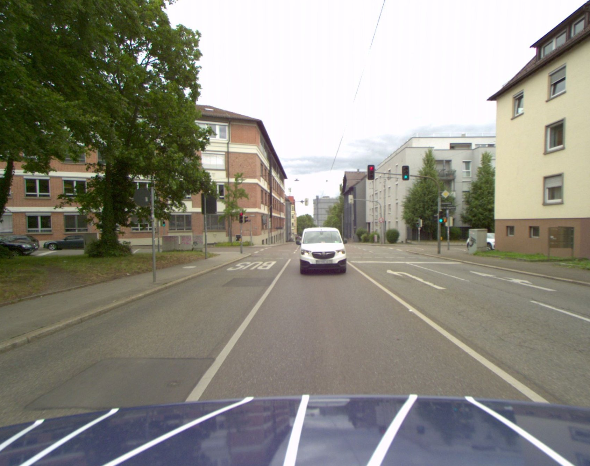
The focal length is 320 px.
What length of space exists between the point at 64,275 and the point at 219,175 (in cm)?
2958

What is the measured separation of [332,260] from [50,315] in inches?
342

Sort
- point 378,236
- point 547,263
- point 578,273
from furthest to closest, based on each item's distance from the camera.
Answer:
point 378,236 → point 547,263 → point 578,273

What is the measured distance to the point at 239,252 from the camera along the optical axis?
91.7ft

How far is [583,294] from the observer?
8.61 meters

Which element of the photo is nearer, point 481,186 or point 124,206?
point 124,206

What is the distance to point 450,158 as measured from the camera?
141ft

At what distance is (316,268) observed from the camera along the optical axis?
1163 centimetres

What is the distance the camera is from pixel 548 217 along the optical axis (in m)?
17.5

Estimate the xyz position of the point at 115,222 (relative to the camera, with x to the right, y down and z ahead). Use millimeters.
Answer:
(-9124, -508, 16608)

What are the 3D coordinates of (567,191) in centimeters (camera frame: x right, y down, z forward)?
(1424, -215, 1609)

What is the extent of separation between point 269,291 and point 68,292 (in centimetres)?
551

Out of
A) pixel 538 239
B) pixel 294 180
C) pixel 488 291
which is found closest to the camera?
pixel 488 291

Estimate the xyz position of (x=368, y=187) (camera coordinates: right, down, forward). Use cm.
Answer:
(1640, -996, 7032)

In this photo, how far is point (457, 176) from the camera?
4290 centimetres

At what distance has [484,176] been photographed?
3808 cm

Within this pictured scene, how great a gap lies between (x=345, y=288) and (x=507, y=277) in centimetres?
727

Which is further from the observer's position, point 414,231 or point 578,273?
point 414,231

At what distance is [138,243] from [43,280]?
1124 inches

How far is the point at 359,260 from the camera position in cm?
1897

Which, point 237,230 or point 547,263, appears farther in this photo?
point 237,230

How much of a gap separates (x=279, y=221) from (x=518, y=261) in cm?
5741

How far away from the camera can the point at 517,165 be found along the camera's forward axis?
20223 millimetres
